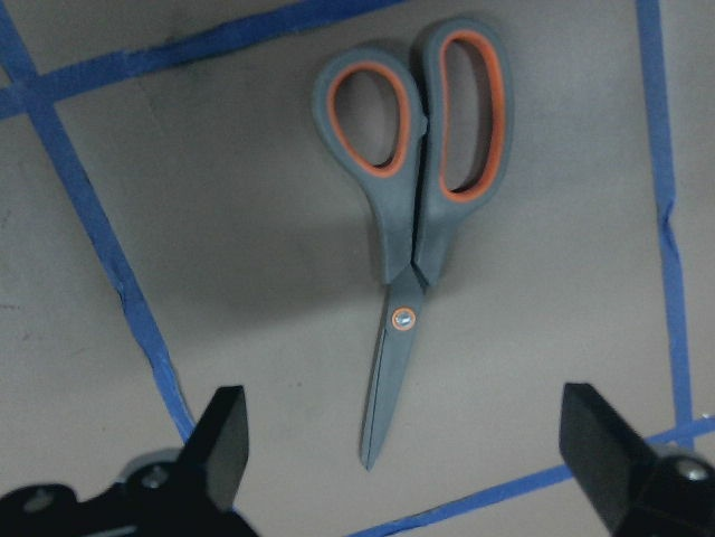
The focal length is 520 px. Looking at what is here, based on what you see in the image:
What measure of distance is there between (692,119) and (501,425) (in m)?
0.158

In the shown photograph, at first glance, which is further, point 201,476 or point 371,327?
point 371,327

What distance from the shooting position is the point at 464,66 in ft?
0.664

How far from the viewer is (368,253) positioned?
0.214 meters

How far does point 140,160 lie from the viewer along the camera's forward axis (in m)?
0.195

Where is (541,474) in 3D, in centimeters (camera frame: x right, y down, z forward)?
(8.8, 10.2, 25.5)

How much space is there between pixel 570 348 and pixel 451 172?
99 millimetres

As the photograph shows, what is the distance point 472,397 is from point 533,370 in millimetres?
31

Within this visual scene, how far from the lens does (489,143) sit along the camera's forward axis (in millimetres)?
211

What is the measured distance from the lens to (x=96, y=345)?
0.207 metres

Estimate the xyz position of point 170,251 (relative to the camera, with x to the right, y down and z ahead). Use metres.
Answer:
(-0.076, -0.006, 0.204)

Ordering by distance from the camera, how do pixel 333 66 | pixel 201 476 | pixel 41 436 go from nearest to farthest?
pixel 201 476 < pixel 333 66 < pixel 41 436

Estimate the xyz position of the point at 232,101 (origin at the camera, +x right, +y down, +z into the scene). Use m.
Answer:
(-0.049, -0.062, 0.195)

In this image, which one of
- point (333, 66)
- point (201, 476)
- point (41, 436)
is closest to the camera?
point (201, 476)

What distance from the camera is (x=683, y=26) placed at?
0.685 ft

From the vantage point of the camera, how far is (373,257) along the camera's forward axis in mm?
215

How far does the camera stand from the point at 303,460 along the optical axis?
0.231 meters

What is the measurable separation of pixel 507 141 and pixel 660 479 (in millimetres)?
143

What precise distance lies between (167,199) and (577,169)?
0.167 metres

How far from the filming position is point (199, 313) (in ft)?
0.688

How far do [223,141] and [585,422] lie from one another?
15.5cm

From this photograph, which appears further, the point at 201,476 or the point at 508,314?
the point at 508,314

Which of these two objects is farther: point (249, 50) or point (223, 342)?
point (223, 342)
